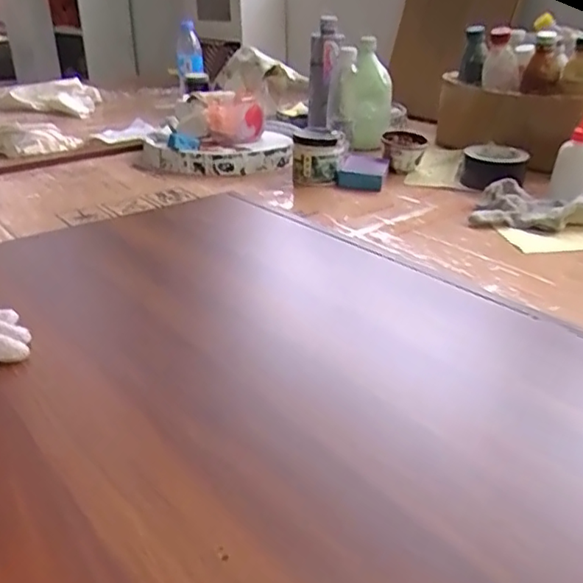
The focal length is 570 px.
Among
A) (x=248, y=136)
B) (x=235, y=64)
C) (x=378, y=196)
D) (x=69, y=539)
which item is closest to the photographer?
(x=69, y=539)

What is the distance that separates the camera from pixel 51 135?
1025 mm

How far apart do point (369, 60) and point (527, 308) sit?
2.098 feet

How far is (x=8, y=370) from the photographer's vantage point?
0.435 meters

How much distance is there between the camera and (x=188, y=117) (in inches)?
43.05

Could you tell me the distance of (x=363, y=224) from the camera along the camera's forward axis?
2.613 ft

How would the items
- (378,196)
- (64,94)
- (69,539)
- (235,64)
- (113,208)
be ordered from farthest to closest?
1. (64,94)
2. (235,64)
3. (378,196)
4. (113,208)
5. (69,539)

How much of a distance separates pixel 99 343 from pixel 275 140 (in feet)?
1.724

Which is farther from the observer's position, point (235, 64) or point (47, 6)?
point (47, 6)

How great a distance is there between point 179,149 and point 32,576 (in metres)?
0.755

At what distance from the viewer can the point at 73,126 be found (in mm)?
1369

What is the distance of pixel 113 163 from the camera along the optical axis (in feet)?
3.263

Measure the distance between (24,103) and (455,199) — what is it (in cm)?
107.6

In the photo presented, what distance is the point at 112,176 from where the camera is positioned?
94.2cm

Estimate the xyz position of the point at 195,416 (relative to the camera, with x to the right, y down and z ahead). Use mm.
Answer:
(-123, 159, 734)

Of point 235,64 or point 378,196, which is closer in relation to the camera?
point 378,196

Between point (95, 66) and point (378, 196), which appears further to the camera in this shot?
point (95, 66)

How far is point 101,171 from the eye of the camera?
0.960 meters

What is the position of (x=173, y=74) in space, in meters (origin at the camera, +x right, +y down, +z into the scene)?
(-0.394, -0.724, 1.919)

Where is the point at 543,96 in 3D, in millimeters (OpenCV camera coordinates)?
(378, -293, 862)

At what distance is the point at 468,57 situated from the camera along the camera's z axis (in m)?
0.952

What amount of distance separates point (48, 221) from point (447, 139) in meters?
0.761

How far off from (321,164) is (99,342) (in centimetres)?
42.1
